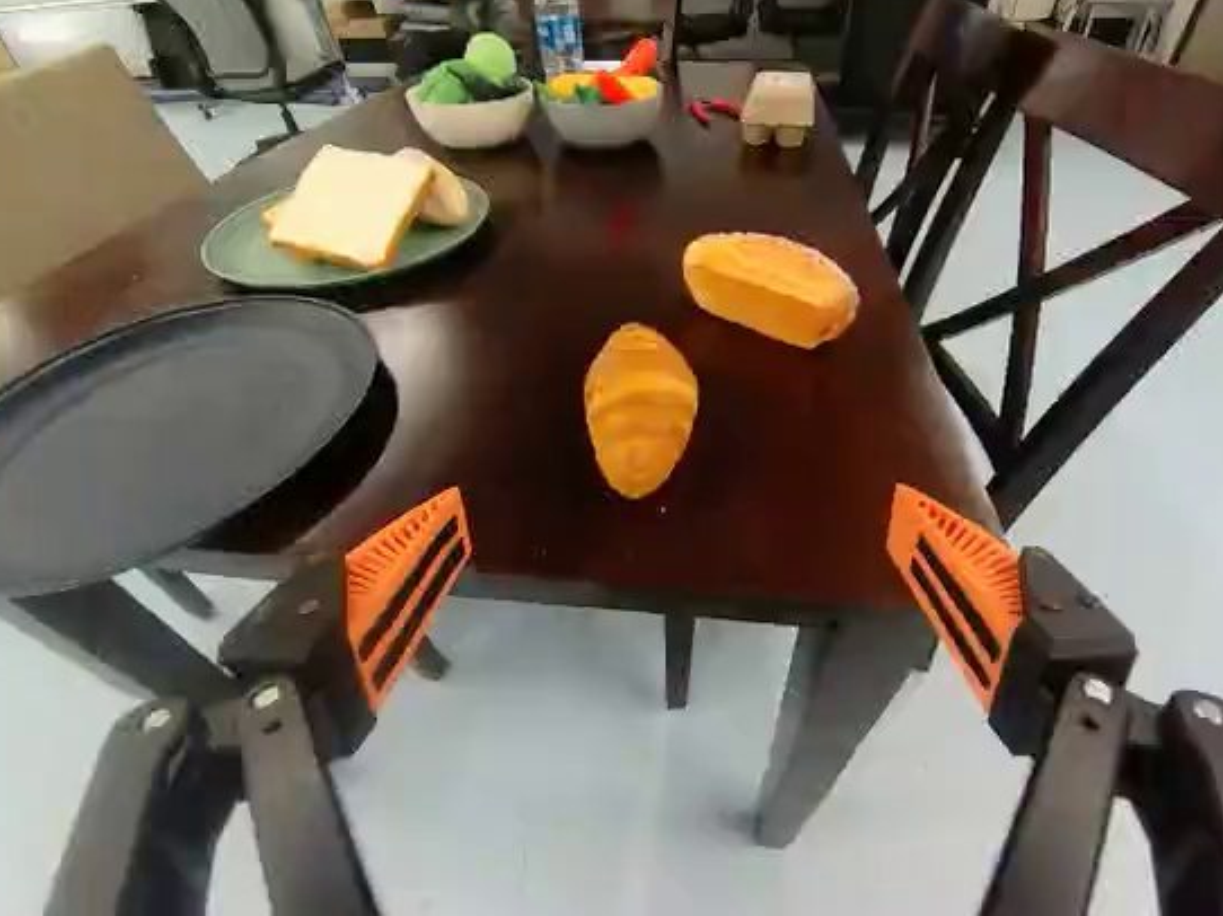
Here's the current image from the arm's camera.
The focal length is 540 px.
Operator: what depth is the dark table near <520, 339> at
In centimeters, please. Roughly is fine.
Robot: Estimated at 40 cm.
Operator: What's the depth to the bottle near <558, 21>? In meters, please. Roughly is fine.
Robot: That's 0.72 m.
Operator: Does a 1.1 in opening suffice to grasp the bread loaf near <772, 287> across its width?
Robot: No
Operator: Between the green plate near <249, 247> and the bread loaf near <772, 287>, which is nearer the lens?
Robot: Pretty sure it's the bread loaf.
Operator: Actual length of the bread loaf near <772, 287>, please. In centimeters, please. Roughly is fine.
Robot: Estimated 13 cm.
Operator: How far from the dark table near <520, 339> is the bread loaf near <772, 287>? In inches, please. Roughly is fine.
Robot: Straight line: 7 in.
